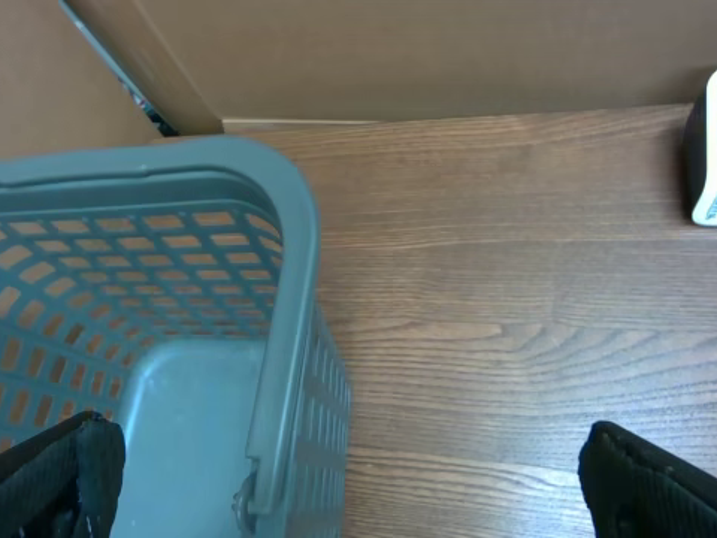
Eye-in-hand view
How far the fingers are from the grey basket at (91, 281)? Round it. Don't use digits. fourteen inches
